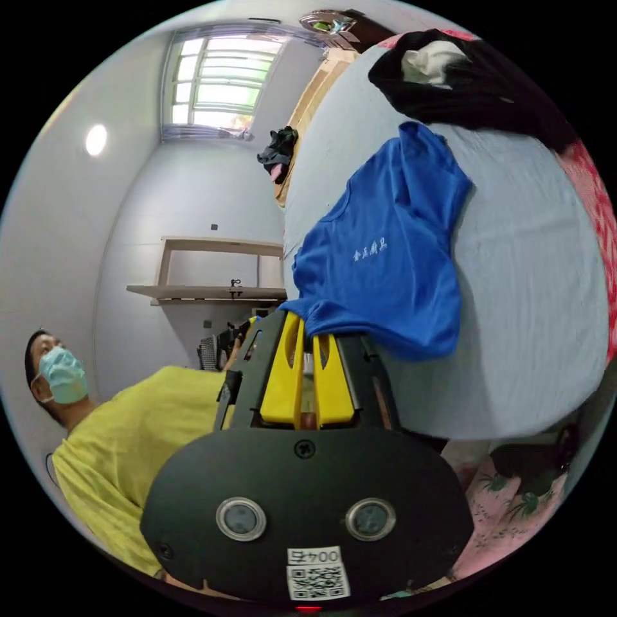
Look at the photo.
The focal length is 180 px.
Tell me the distance from the camera to the point at (322,405). Reply in plain English.
Answer:
I'd estimate 6 centimeters.
Tell me the distance from the camera to the point at (158,349). Reply in plain English.
Answer:
I'd estimate 184 centimeters.
Tell me the distance from the camera to the point at (176,205). Reply in plain English.
Answer:
I'd estimate 203 centimeters.
Tell me the distance from the camera to the point at (205,332). Reply in plain English.
Answer:
I'd estimate 215 centimeters.
Tell me the distance from the camera to the point at (223,319). Reply in plain English.
Answer:
I'd estimate 224 centimeters.
Tell me the distance from the camera to the point at (201,248). Reply in plain English.
Answer:
I'd estimate 228 centimeters.
